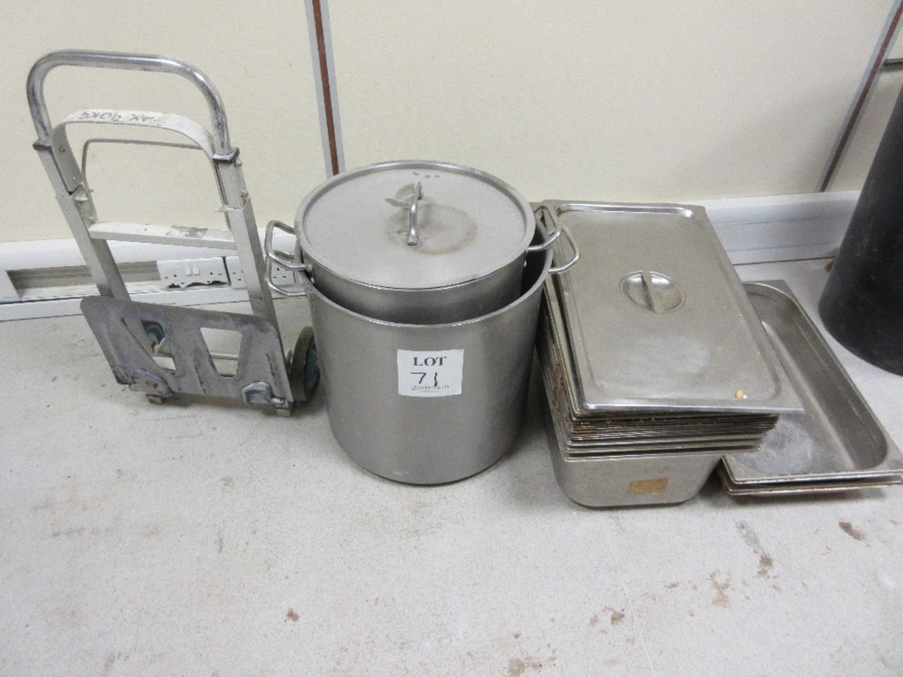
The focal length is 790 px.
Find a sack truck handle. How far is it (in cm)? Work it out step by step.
Pixel: (183, 125)
Edges: (34, 66), (275, 318)
Apparent span = √((275 - 34)² + (318 - 66)²) = 349 px
True span ≈ 57.2 cm
Distance from the camera = focal length · true span / apparent span = 790 · 57.2 / 349 = 129.5 cm
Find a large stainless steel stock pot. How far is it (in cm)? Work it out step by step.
Pixel: (414, 242)
Edges: (270, 239), (552, 242)
Apparent span = √((552 - 270)² + (242 - 239)²) = 282 px
True span ≈ 46.2 cm
Distance from the camera = focal length · true span / apparent span = 790 · 46.2 / 282 = 129.4 cm
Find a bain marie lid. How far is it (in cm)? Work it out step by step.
Pixel: (663, 316)
Edges: (554, 200), (753, 412)
Apparent span = √((753 - 554)² + (412 - 200)²) = 291 px
True span ≈ 50.8 cm
Distance from the camera = focal length · true span / apparent span = 790 · 50.8 / 291 = 137.9 cm
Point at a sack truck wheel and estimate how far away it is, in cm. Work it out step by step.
Pixel: (304, 366)
Edges: (302, 401), (306, 327)
Apparent span = √((306 - 302)² + (401 - 327)²) = 74 px
True span ≈ 15.2 cm
Distance from the camera = focal length · true span / apparent span = 790 · 15.2 / 74 = 162.3 cm
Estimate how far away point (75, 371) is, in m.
1.71
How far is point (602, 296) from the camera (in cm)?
141.9
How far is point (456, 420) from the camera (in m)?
1.36
